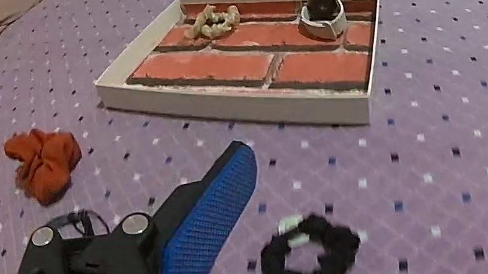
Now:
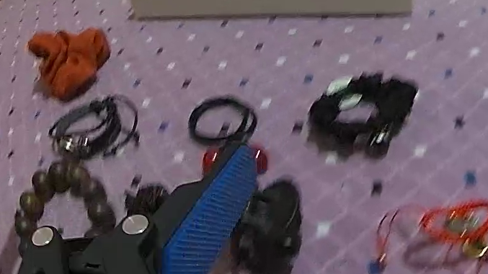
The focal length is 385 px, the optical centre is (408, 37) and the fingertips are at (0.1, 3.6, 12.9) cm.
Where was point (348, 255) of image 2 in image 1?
out of view
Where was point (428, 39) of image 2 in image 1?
[381, 162]
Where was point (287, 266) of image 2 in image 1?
out of view
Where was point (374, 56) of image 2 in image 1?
[326, 182]
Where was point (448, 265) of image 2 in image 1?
out of view
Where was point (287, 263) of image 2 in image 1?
out of view
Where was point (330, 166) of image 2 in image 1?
out of view
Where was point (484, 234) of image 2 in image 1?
out of view
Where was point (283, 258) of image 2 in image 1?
out of view
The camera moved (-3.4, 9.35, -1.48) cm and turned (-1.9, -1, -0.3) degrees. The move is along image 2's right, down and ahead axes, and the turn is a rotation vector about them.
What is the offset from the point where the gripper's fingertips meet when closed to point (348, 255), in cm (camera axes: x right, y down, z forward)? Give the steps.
Match in image 1: out of view, so can't triangulate
Depth by eye ≈ 16.7 cm
Right of the camera ≈ -3.0 cm
Down from the camera ≈ 10.8 cm
From the fingertips = (right, down, depth) - fingertips = (-3.0, 10.8, 16.7) - (0.1, 3.6, 12.9) = (-3.1, 7.2, 3.8) cm
Between the fingers? no
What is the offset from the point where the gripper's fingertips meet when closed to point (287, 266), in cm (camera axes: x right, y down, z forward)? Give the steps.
Match in image 1: out of view, so can't triangulate
Depth by eye ≈ 15.2 cm
Right of the camera ≈ -5.8 cm
Down from the camera ≈ 10.9 cm
From the fingertips = (right, down, depth) - fingertips = (-5.8, 10.9, 15.2) - (0.1, 3.6, 12.9) = (-5.9, 7.3, 2.3) cm
Between the fingers? no
